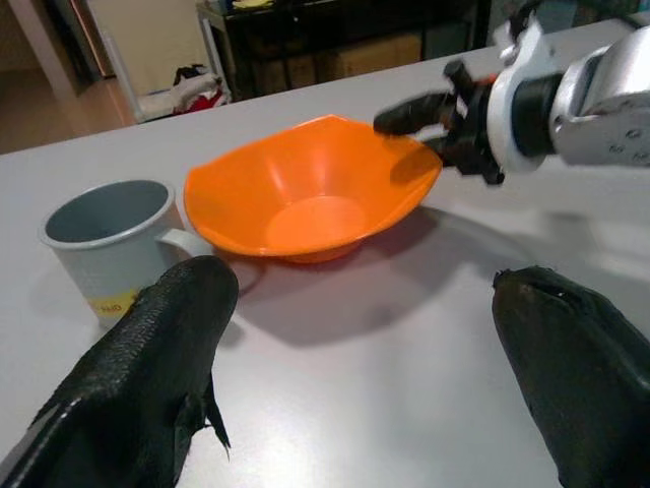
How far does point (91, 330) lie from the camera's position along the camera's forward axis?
0.968 feet

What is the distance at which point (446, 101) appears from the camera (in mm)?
270

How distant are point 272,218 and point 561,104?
23.9 centimetres

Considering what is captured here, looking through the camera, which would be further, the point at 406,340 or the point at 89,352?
the point at 406,340

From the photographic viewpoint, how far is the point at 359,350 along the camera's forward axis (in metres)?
0.26

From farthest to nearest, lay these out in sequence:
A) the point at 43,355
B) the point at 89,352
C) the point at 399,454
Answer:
the point at 43,355 > the point at 399,454 > the point at 89,352

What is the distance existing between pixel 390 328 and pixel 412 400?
0.168ft

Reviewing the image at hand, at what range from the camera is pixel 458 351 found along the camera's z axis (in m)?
0.25

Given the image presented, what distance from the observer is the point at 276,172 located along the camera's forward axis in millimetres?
394

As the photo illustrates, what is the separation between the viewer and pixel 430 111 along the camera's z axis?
10.89 inches

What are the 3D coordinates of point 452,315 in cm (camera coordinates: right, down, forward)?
(8.2, 4.7, 27.0)

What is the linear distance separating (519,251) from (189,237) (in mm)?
238

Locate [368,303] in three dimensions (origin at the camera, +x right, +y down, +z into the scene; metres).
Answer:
(0.028, 0.041, 0.286)

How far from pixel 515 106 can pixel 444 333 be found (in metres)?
0.14

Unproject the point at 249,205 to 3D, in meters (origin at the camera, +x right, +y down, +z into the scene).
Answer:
(-0.069, -0.034, 0.368)

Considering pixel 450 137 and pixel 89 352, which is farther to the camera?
pixel 450 137

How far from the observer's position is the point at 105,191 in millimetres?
296

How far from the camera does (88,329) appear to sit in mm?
296

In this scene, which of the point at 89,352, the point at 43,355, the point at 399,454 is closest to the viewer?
the point at 89,352

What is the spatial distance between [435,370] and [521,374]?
6.29 inches

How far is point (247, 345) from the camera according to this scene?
0.27 m

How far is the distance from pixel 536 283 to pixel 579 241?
27.8 cm

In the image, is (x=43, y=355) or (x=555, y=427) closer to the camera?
(x=555, y=427)
